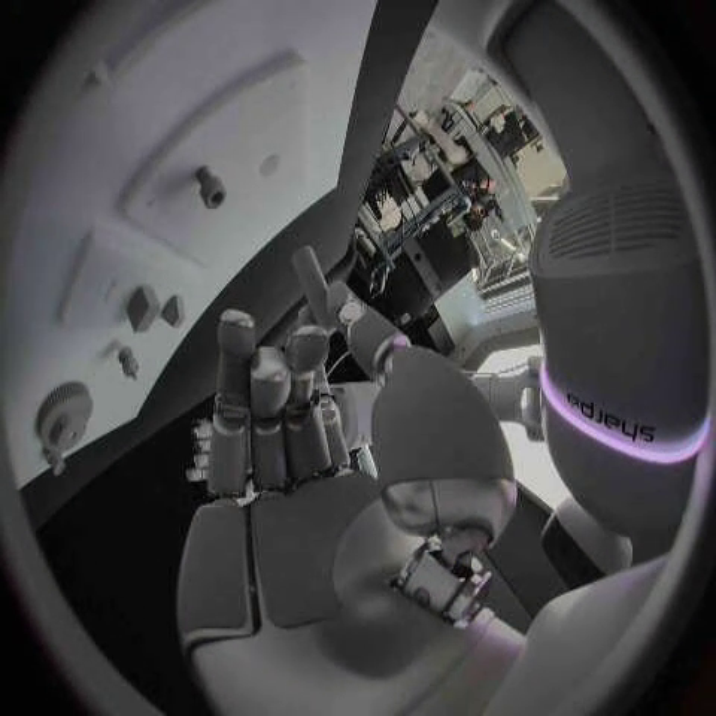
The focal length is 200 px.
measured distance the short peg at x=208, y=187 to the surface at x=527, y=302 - 353.6 cm
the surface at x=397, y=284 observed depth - 109.8 cm
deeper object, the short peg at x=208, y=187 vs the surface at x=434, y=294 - the surface at x=434, y=294
